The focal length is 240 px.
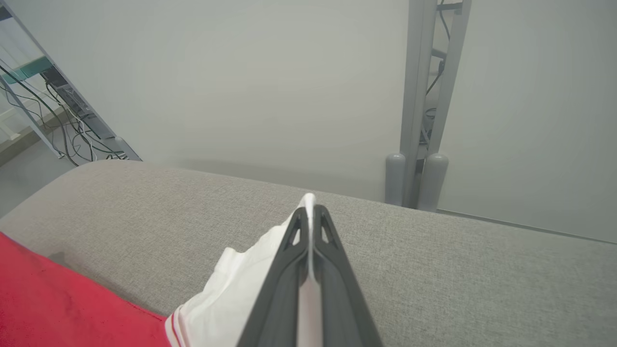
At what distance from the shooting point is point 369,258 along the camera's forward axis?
0.209m

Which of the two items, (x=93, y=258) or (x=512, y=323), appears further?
(x=93, y=258)

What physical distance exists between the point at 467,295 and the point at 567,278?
0.248ft

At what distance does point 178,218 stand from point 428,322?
0.981 feet

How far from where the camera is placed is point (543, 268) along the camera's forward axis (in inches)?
6.77

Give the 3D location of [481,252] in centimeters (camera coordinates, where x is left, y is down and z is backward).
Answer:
(-14.0, 4.8, -18.9)

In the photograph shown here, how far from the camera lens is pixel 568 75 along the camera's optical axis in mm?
262

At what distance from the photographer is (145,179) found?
1.348 feet

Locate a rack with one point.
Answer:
(76, 101)

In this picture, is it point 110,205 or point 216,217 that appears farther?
point 110,205

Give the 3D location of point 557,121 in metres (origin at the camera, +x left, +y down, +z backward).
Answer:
(-0.336, -0.097, -0.303)

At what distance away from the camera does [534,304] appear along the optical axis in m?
0.156

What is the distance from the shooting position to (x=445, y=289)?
17.6 centimetres

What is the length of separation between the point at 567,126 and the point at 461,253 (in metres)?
0.290

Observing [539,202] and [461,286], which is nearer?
[461,286]

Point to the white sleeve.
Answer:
(241,284)

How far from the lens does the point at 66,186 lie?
1.399ft

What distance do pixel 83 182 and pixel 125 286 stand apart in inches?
13.21

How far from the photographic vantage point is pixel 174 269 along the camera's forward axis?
0.243 meters
